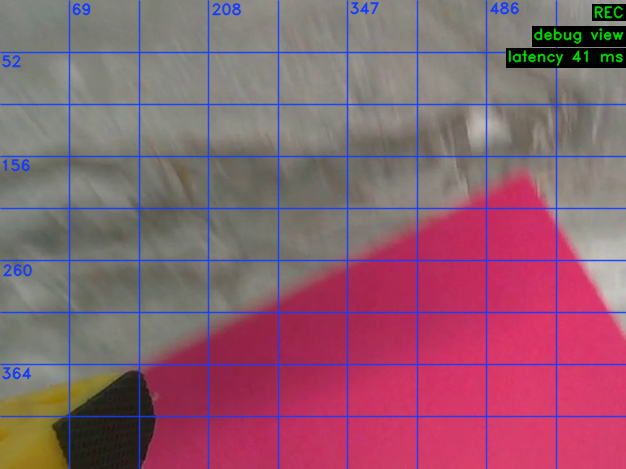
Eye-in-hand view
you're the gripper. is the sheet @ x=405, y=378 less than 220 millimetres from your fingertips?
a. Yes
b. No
a
